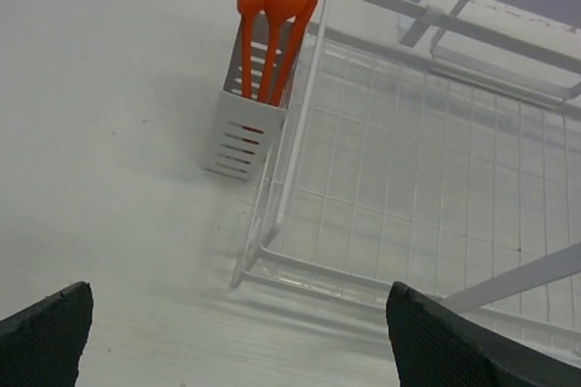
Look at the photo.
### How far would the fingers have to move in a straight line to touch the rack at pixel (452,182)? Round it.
40 cm away.

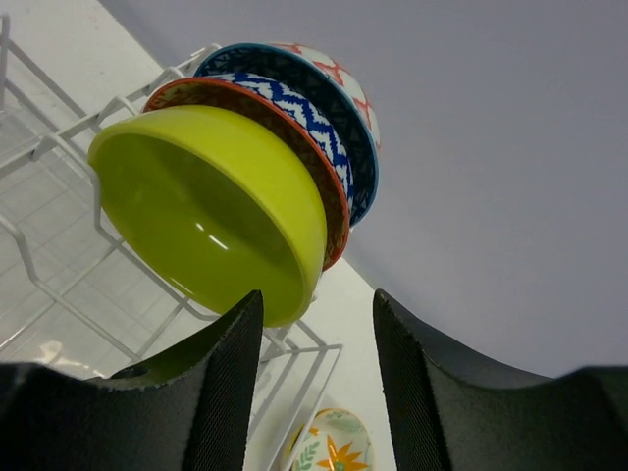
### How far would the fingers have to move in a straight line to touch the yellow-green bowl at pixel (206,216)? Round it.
9 cm away.

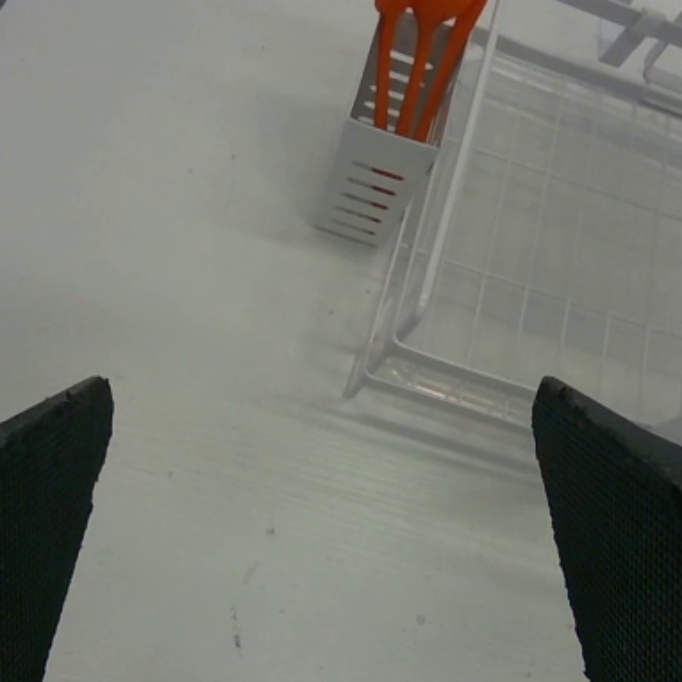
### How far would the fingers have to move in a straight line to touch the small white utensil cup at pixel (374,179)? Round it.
24 cm away.

